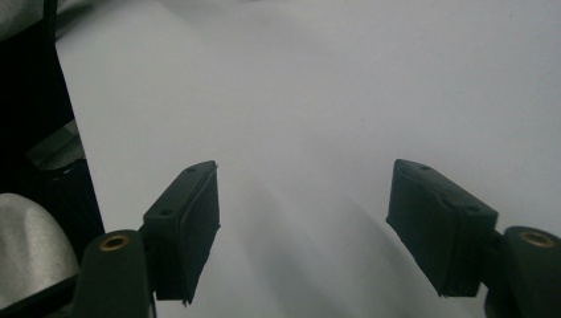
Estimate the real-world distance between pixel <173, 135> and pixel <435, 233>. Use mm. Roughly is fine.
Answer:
about 157 millimetres
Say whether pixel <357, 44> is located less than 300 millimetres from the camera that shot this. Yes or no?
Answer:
yes
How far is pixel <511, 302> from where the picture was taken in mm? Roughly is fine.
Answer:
about 56 millimetres
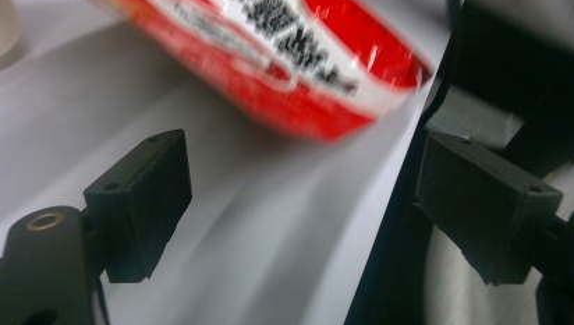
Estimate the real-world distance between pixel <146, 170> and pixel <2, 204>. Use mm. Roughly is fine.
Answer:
about 71 millimetres
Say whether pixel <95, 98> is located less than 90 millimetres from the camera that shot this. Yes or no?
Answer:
no
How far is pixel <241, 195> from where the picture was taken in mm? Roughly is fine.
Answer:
about 138 millimetres
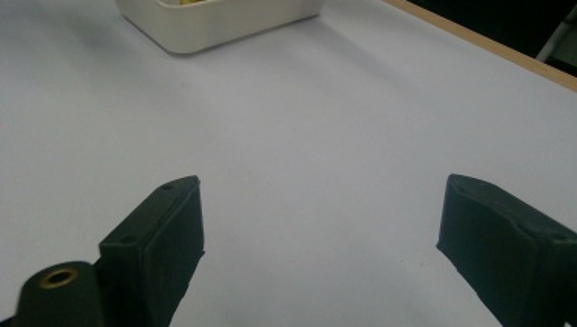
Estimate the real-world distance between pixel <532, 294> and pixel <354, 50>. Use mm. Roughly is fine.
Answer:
about 341 millimetres
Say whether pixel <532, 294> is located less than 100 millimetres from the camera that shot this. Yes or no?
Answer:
yes
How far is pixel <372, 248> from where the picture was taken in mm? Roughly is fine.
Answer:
about 198 millimetres
